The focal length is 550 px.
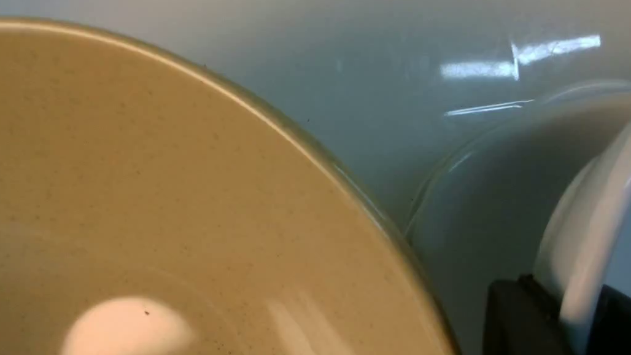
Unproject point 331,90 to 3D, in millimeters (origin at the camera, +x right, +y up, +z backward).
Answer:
(7, 36, -231)

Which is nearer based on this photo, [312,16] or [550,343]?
[550,343]

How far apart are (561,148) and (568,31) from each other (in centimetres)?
5.8

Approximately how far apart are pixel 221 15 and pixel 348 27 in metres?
0.054

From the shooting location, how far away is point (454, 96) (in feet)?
0.744

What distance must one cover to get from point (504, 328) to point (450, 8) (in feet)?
0.541

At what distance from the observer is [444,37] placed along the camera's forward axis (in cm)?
22.8

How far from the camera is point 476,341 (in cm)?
19.5

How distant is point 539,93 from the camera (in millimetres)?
222

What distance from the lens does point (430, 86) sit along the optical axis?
0.228 m

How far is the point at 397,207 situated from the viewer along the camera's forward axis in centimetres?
22.7

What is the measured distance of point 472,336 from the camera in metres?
0.195

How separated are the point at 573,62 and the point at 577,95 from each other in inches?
0.55

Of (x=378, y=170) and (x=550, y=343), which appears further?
(x=378, y=170)

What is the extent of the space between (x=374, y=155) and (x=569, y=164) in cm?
7.4

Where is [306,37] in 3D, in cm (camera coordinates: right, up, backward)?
(-0.4, 5.8, -23.3)

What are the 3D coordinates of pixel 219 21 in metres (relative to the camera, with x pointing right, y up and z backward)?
(-0.040, 0.065, -0.236)

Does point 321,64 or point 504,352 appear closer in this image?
point 504,352

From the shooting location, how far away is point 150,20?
23.8 centimetres

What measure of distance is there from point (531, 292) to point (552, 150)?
4.02 inches

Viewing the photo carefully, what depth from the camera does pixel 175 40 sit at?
0.237m
